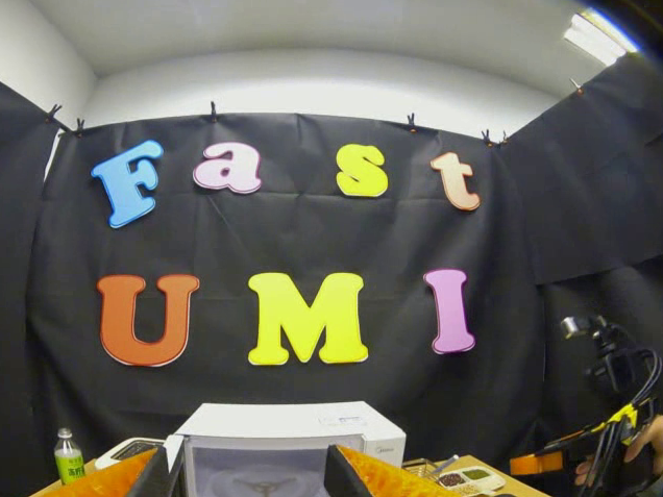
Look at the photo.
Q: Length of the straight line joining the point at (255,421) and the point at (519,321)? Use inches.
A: 39.2 in
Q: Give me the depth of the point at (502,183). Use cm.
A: 128.9 cm
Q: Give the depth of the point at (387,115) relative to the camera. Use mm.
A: 1345 mm
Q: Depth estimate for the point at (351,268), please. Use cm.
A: 102.2 cm
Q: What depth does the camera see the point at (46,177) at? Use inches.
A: 33.3 in
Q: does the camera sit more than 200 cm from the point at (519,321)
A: no
